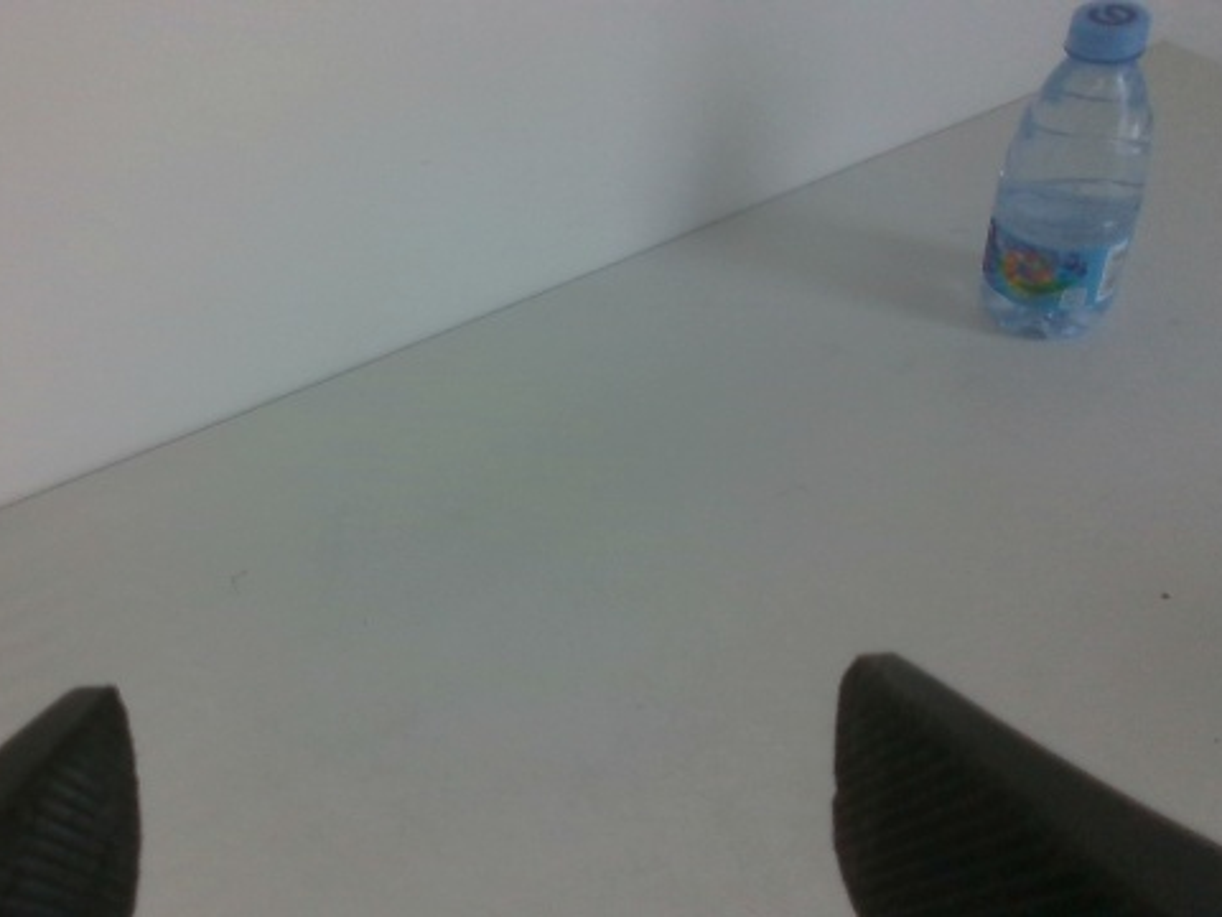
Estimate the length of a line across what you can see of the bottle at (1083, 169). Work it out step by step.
Actual span ~ 6.5 cm
Endpoints: (1007, 150), (1147, 185)
Apparent span = sqrt((1147 - 1007)**2 + (185 - 150)**2) = 144 px
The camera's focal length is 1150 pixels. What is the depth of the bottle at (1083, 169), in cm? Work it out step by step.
Depth = focal length * actual span / apparent span = 1150 * 6.5 / 144 = 51.9 cm
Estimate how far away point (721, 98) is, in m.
0.658
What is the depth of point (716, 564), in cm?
52.9
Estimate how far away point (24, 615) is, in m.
0.580
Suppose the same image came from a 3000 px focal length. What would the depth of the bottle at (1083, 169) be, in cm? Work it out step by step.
Depth = focal length * actual span / apparent span = 3000 * 6.5 / 144 = 135.4 cm
